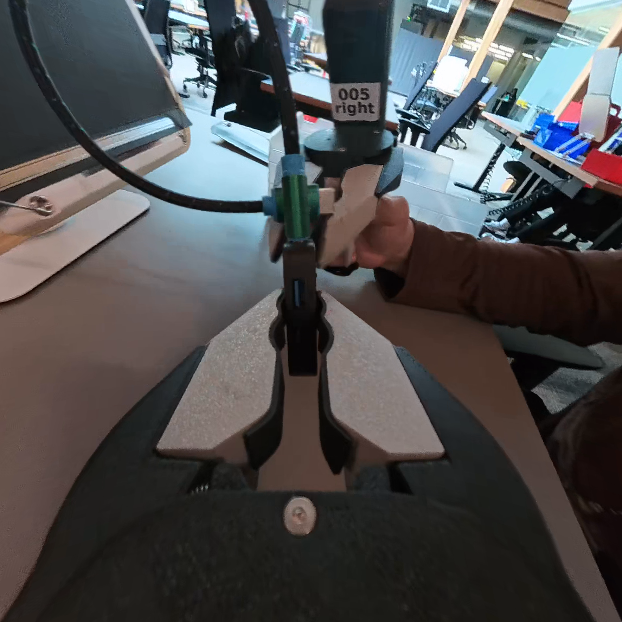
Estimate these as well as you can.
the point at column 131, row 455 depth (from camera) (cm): 6
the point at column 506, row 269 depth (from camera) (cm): 33
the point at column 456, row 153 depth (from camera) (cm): 503
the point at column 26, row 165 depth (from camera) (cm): 17
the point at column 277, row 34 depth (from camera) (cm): 10
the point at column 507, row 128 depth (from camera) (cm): 265
